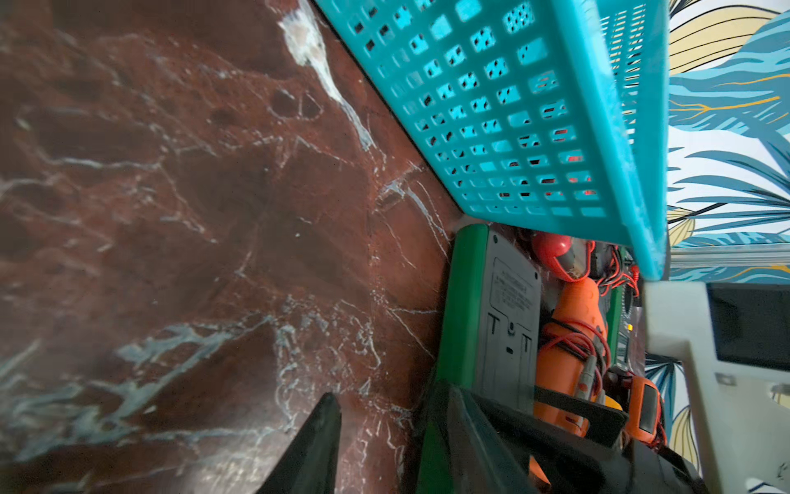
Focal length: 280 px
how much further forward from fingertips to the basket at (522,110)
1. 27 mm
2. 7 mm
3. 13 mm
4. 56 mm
4.
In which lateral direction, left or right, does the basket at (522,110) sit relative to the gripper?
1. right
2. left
1.
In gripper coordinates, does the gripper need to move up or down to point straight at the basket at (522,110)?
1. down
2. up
2.
